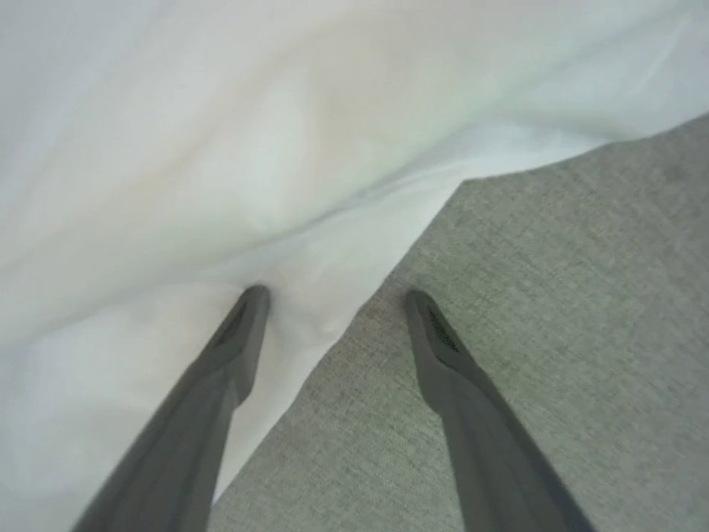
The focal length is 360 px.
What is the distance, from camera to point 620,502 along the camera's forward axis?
11.9 centimetres

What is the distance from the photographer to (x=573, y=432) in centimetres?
11.5

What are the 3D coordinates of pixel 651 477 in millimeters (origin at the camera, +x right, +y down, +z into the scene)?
(93, 66, 118)

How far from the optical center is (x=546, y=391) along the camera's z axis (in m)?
0.11

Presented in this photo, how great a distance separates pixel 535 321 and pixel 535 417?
30 mm

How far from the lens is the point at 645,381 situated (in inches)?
4.42

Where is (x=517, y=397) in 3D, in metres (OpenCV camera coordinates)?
(0.048, 0.039, 0.111)

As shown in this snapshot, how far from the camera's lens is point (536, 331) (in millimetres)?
107

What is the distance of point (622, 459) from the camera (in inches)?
4.60

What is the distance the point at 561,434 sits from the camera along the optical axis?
114 millimetres

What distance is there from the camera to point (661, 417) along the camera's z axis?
11.5 cm

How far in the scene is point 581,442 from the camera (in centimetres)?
11.5

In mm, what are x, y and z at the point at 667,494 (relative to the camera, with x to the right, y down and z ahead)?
(100, 73, 120)
